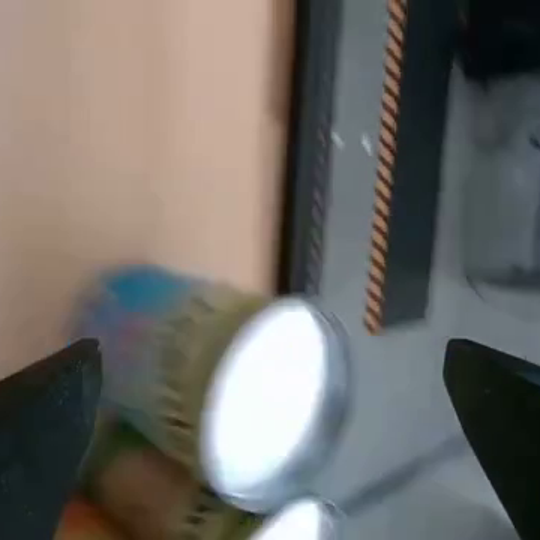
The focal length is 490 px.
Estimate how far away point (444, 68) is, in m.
1.83
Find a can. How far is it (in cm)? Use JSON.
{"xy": [227, 362], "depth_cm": 13.3}
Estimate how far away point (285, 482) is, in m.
0.15
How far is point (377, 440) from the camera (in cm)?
191.9
